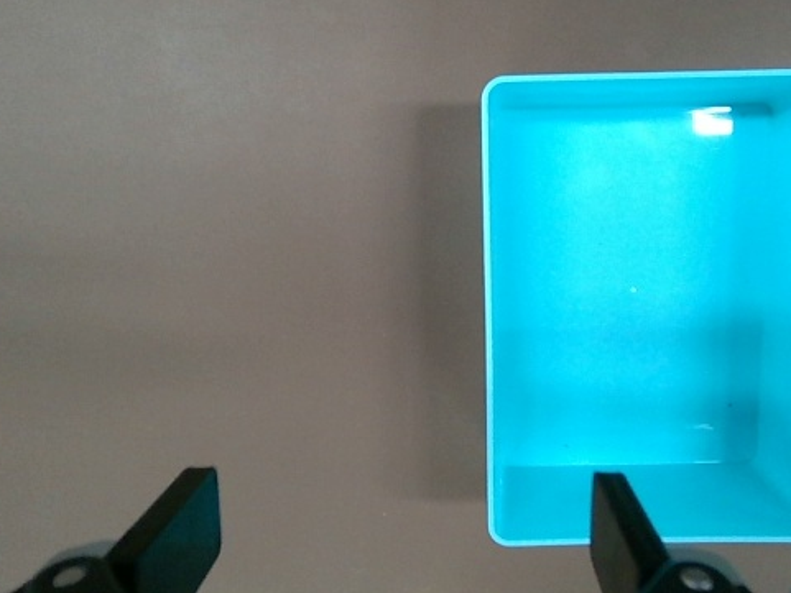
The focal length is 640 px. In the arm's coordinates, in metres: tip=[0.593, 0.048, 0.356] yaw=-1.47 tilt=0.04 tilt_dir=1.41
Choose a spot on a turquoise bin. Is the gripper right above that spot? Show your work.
Turquoise bin: pixel (673, 211)
Where the gripper would land: (450, 281)
Offset right in the picture ≈ 0.179 m
Offset up in the picture ≈ 0.055 m
Picture right, in the arm's axes = (cos(yaw), sin(yaw)) = (cos(-1.47), sin(-1.47)) = (0.101, -0.995)
Picture up, in the arm's axes = (-sin(yaw), cos(yaw)) = (0.995, 0.101)
Move = offset right · picture right + offset up · picture up = 0.179 · (0.101, -0.995) + 0.055 · (0.995, 0.101) = (0.073, -0.173) m
Goal = tip + move = (0.593, 0.048) + (0.073, -0.173) = (0.666, -0.125) m
Length of the move = √(0.073² + (-0.173)²) = 0.188 m
Lined up (within 0.02 m)? 0.188 ≥ 0.02, so no
